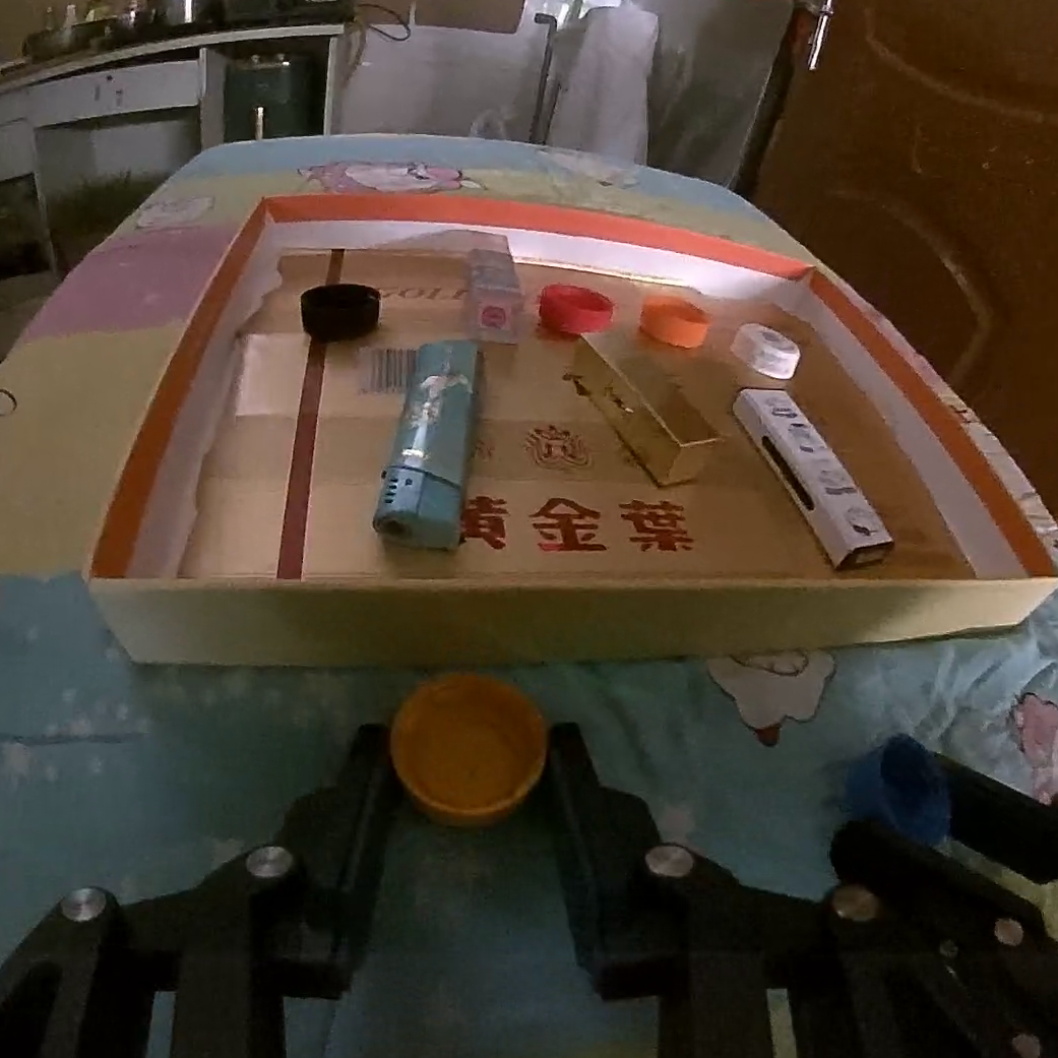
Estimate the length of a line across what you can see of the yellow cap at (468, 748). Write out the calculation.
True span: about 3.0 cm
Edges: (468, 674), (468, 825)
Span in pixels = 825 - 674 = 151 px
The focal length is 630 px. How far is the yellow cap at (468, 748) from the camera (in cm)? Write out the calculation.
Depth = focal length * true span / span in pixels = 630 * 3.0 / 151 = 12.5 cm
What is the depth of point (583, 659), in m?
0.143
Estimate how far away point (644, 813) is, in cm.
9.2
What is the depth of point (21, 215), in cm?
120.1
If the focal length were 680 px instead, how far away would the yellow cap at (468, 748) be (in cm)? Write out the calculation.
Depth = focal length * true span / span in pixels = 680 * 3.0 / 151 = 13.5 cm
